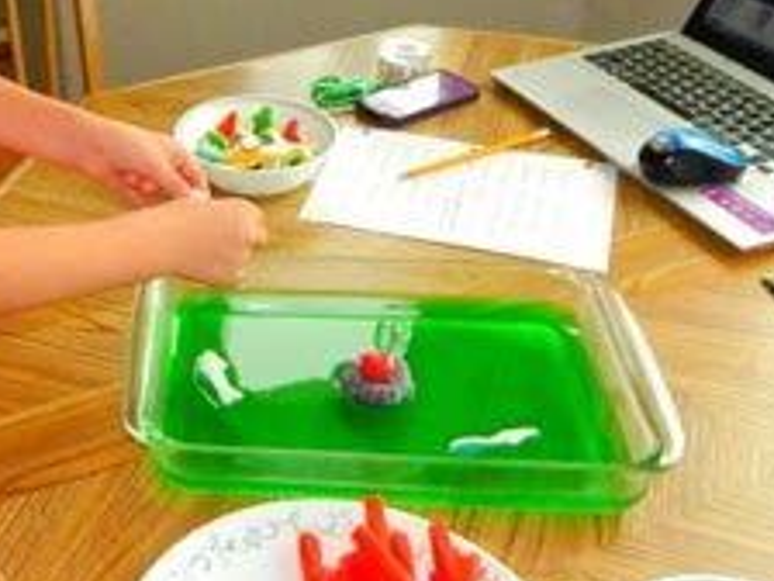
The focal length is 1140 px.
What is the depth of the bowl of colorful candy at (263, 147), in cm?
107.9
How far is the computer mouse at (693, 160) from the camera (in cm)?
99.0
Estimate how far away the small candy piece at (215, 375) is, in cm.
74.6
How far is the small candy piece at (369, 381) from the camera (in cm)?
74.0
